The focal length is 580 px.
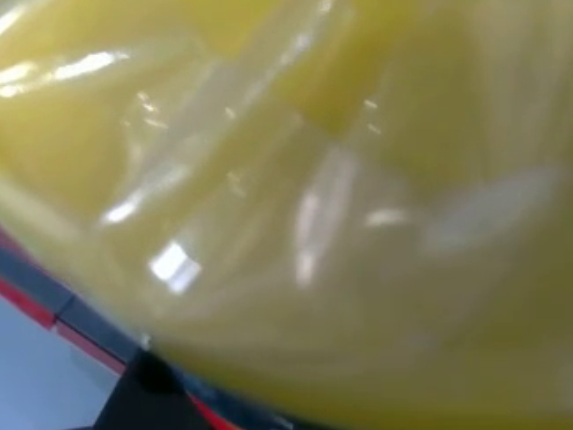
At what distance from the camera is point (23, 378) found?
1.19 meters

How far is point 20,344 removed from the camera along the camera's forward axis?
121.8cm

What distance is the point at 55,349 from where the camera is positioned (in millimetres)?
1206

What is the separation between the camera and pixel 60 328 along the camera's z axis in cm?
119.4
